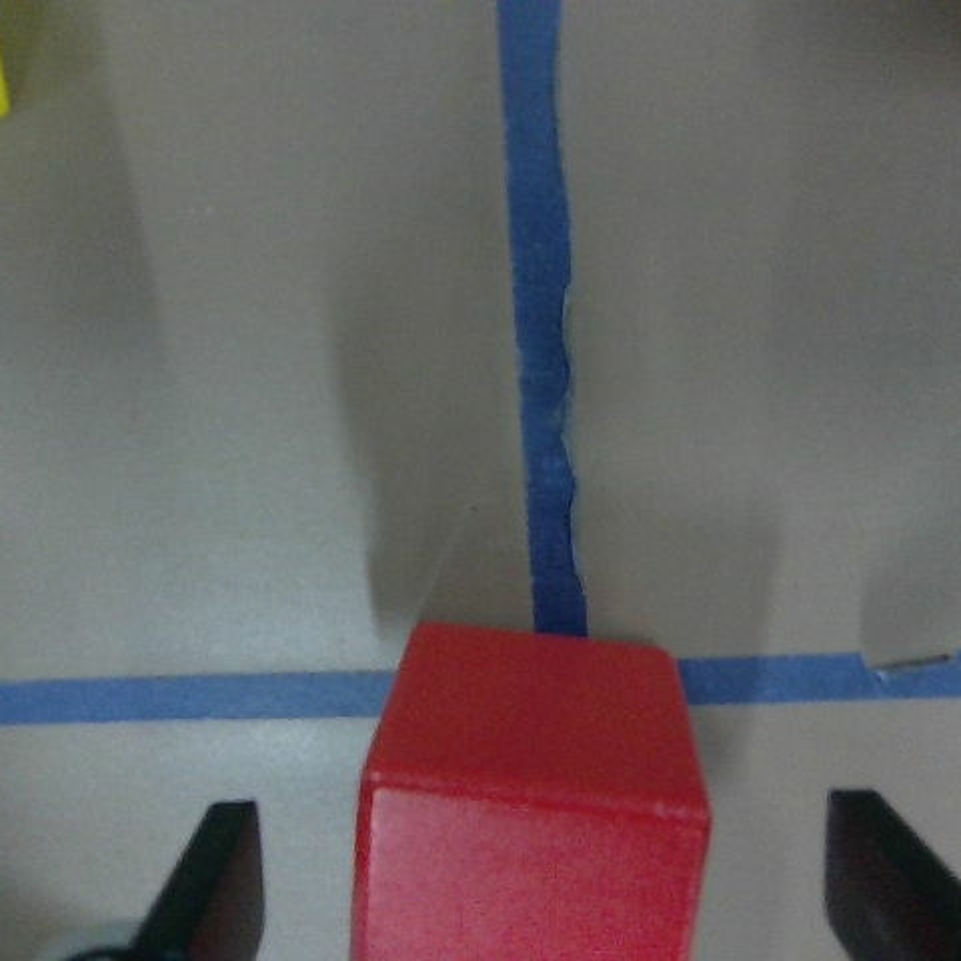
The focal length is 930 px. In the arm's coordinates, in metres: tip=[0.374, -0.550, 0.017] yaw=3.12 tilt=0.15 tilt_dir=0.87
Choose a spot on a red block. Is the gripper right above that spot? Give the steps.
Red block: pixel (537, 801)
Spot straight below the gripper: (537, 817)
Offset right in the image ≈ 0.001 m
Offset up in the image ≈ 0.020 m
Image right, in the arm's axes = (cos(yaw), sin(yaw)) = (cos(3.12), sin(3.12)) = (-1.000, 0.022)
Image up, in the arm's axes = (-sin(yaw), cos(yaw)) = (-0.022, -1.000)
Move = offset right × image right + offset up × image up = 0.001 × (-1.000, 0.022) + 0.020 × (-0.022, -1.000) = (-0.001, -0.020) m
Goal = tip + move = (0.374, -0.550) + (-0.001, -0.020) = (0.373, -0.570) m
Distance to move = √((-0.001)² + (-0.020)²) = 0.02002 m
Lined up (within 0.02 m)? 0.02002 ≥ 0.02, so no
